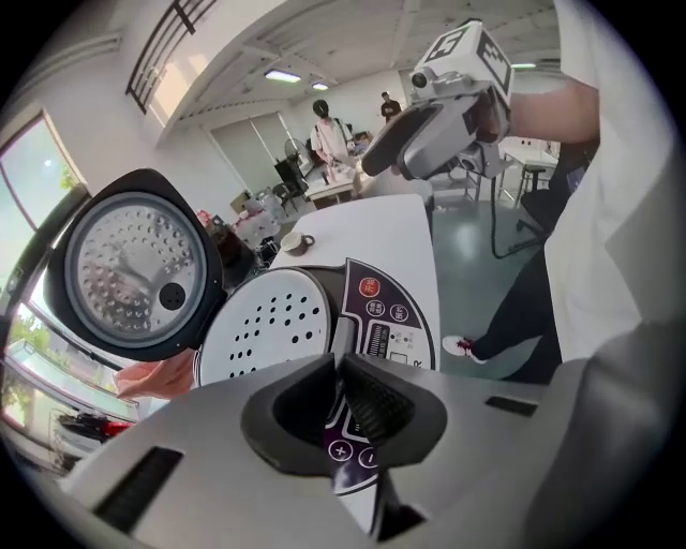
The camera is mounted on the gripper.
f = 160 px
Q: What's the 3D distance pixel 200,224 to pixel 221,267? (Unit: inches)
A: It comes to 3.7 inches.
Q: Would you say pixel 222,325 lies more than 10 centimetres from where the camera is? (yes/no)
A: Yes
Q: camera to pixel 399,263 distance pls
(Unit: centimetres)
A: I'd say 42.9 centimetres.
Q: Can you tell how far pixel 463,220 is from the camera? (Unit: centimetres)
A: Looks like 151.7 centimetres.
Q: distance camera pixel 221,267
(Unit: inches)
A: Looks like 11.2 inches.
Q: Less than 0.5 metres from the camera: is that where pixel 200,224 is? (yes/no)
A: Yes
